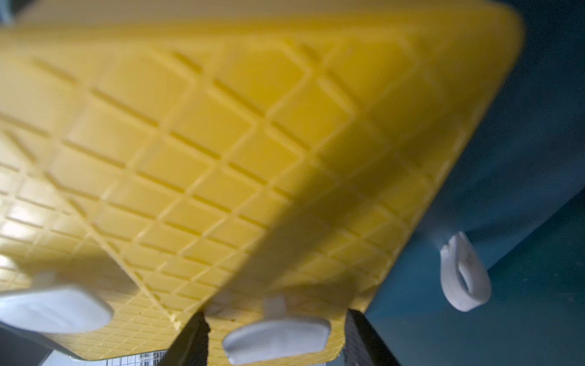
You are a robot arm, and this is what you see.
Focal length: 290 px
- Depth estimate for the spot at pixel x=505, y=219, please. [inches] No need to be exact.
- 4 in.
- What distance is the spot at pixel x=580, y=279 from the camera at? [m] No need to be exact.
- 0.12 m.
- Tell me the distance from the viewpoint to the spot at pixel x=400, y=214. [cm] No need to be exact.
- 7 cm.
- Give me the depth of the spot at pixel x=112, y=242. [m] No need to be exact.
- 0.06 m.
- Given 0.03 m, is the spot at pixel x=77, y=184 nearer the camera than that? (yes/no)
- No.
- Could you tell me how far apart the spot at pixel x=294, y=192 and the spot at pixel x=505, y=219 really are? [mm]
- 93 mm.
